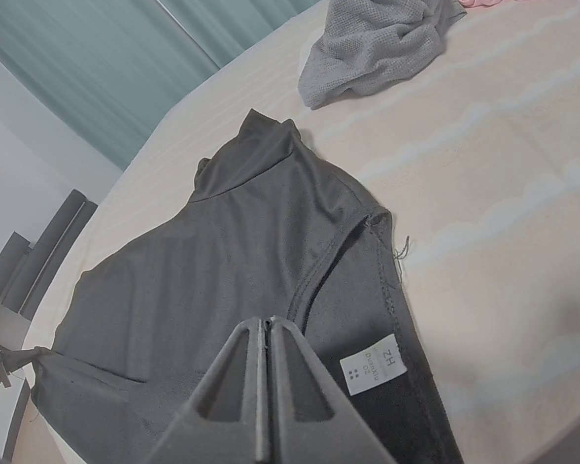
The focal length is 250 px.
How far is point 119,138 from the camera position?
191.1 cm

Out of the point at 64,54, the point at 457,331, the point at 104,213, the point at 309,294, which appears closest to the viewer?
the point at 457,331

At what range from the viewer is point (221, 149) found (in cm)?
34.1

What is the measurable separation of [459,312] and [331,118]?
0.221 meters

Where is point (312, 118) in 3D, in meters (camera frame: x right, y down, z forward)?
(0.029, -0.132, 0.282)

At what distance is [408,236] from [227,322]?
14.1 centimetres

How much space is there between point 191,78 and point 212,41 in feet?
1.003

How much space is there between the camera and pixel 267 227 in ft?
0.719

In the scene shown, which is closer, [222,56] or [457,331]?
[457,331]

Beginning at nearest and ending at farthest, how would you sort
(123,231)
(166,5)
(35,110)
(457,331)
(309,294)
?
(457,331)
(309,294)
(123,231)
(166,5)
(35,110)

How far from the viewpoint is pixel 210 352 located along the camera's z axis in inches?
7.17

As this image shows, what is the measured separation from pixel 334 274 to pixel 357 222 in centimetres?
3.6

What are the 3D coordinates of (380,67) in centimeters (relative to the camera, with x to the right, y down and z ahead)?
(9.2, -15.5, 21.1)

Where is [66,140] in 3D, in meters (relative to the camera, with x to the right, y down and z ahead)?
(-2.159, -0.816, 1.795)

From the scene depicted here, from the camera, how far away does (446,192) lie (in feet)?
0.484

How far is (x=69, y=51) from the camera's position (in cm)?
120.5

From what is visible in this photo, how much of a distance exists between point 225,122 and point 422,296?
457 mm

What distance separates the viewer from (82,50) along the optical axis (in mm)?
1216

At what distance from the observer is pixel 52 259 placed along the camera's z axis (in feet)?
5.122

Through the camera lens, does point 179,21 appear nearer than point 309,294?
No

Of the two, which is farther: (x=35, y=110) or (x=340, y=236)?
(x=35, y=110)

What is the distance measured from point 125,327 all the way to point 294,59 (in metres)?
0.537

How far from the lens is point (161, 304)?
0.244 metres
